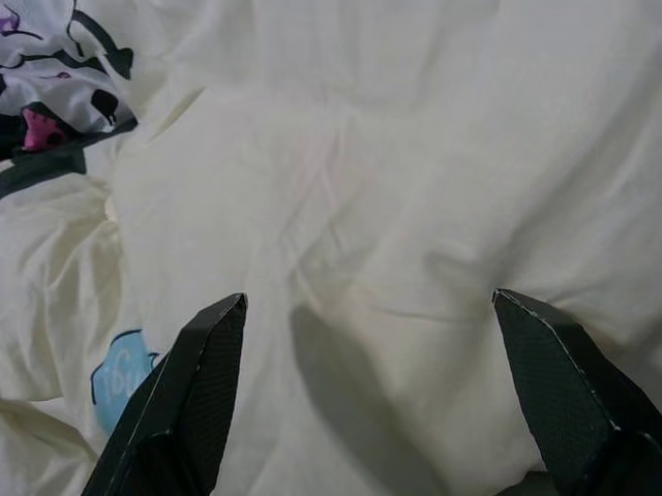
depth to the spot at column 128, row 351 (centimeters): 19.0
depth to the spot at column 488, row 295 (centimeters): 11.2
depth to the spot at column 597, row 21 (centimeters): 10.4
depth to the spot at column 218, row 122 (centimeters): 18.7
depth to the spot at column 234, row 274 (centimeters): 15.3
